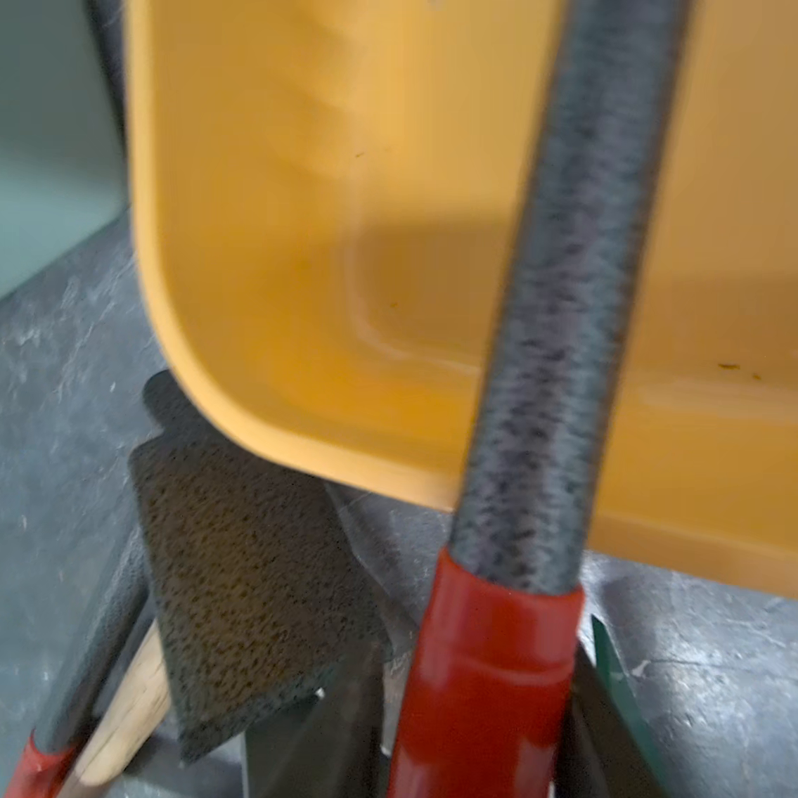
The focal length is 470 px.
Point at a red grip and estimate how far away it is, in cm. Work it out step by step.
Position in the image: (491, 675)
Opposite edges: (404, 694), (560, 725)
Span in the image = √((560 - 404)² + (725 - 694)²) = 159 px
True span ≈ 2.4 cm
Distance from the camera = focal length · true span / span in the image = 470 · 2.4 / 159 = 7.1 cm
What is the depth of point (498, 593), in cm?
6.7
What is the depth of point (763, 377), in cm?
13.6
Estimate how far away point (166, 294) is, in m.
0.119
